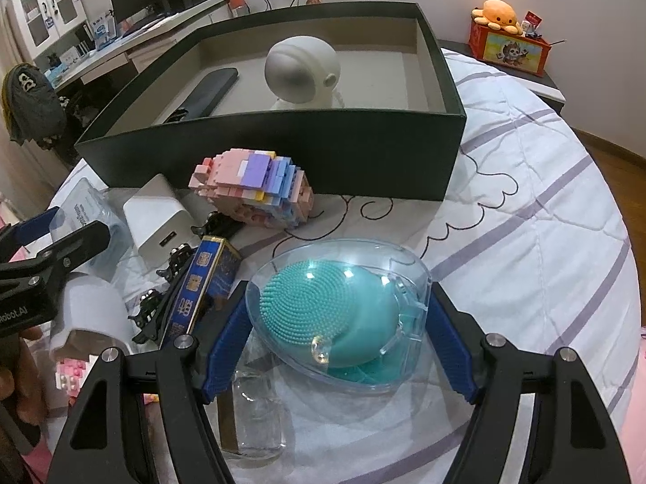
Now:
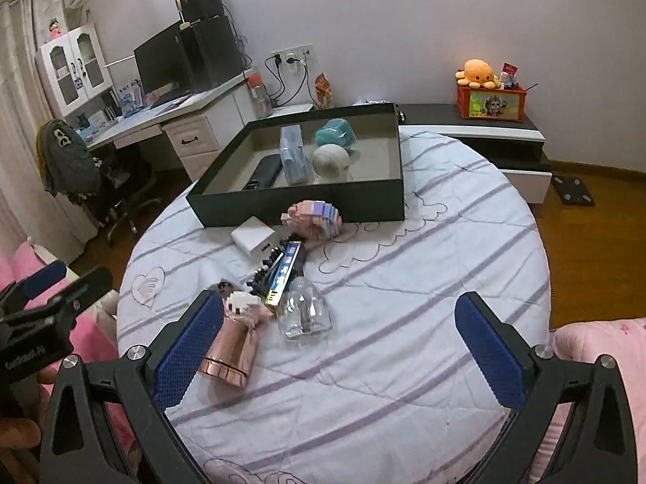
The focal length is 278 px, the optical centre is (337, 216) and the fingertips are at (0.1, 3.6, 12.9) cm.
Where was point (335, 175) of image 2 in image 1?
[307, 94]
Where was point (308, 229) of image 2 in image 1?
[241, 211]
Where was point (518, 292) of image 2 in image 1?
[615, 374]
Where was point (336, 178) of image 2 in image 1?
[311, 102]
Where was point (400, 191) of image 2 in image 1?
[441, 136]
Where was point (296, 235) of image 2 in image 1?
[220, 217]
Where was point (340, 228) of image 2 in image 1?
[308, 210]
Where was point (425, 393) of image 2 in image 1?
out of view
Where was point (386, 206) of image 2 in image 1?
[407, 165]
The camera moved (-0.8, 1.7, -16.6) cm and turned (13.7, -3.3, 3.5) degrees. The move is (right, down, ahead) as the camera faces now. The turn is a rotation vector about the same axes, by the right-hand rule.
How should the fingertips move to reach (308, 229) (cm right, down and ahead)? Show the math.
In image 1: (241, 211)
Lens distortion: small
With the camera's turn undone = (241, 211) rotated by (-13.7, 3.3, -3.5) degrees = (258, 283)
Disparity in y = 283 - 229 = 54 px
Pixels from centre = 283 - 216 = 67 px
Depth = (focal length * move down - pixels from centre * move ahead) / disparity = (278 * 1.7 - 67 * (-16.6)) / 54 = (472.6 - (-1112.2)) / 54 = 1584.8 / 54 = 29.3 cm
Right of the camera = (x - centre x) * depth / focal length = (308 - 337) * 29.3 / 278 = -3.1 cm
Down from the camera = (y - centre y) * depth / focal length = (229 - 216) * 29.3 / 278 = 1.4 cm
Offset = (right, down, depth) - fingertips = (-3.1, 1.4, 29.3) - (0.1, 3.6, 12.9) = (-3.2, -2.2, 16.4) cm
If I closed now, would that point be between the fingertips? no
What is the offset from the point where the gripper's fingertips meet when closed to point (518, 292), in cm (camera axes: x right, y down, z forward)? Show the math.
In image 1: (615, 374)
Lens distortion: too large to triangulate
Estimated depth ≈ 20.6 cm
Right of the camera ≈ 16.5 cm
Down from the camera ≈ 6.9 cm
Offset = (right, down, depth) - fingertips = (16.5, 6.9, 20.6) - (0.1, 3.6, 12.9) = (16.4, 3.3, 7.7) cm
If I closed now, would that point be between the fingertips? no
